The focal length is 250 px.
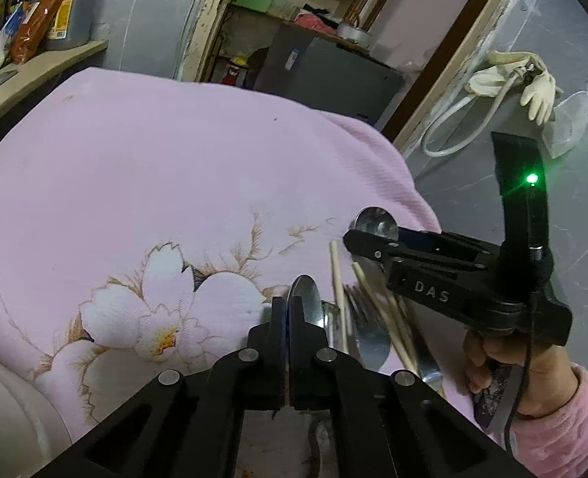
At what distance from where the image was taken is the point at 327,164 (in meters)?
0.25

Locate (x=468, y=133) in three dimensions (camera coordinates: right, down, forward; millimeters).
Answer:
(589, -352, 646)

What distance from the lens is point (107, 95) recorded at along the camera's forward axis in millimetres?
177

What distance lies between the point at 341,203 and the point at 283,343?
16.2cm

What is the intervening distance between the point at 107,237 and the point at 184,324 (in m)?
0.07

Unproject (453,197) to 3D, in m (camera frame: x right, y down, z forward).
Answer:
(0.540, -0.139, 0.727)

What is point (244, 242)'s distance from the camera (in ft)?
0.50

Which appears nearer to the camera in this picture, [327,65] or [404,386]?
[404,386]

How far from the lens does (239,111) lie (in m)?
0.25

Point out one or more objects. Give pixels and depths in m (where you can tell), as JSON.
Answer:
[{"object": "pink sleeve", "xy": [560, 436]}, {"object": "fork", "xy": [358, 304], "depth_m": 0.162}, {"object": "small steel spoon", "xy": [305, 292], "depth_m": 0.132}, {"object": "pink flowered cloth", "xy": [138, 176], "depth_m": 0.145}]

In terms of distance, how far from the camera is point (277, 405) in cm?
6.7

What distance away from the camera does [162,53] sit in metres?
0.41

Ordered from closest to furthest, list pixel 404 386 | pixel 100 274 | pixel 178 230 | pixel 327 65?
pixel 404 386
pixel 100 274
pixel 178 230
pixel 327 65

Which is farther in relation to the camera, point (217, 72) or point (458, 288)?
point (217, 72)

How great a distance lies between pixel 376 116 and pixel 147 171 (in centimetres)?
120.2

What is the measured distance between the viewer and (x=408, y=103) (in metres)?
0.75

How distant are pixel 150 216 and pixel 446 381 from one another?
0.787ft

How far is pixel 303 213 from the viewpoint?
196 millimetres
